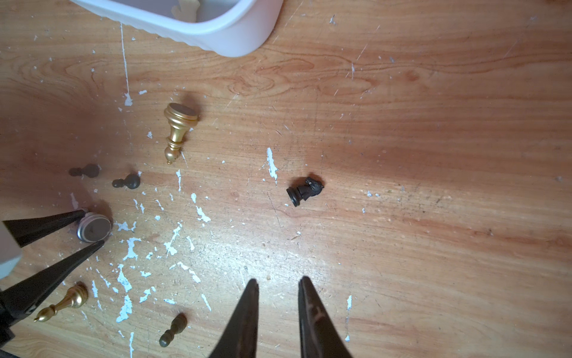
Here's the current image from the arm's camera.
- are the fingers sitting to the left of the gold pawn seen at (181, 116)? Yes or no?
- No.
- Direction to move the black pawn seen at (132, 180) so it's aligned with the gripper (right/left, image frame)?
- Right.
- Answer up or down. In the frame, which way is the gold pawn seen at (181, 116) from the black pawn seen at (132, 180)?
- Up.
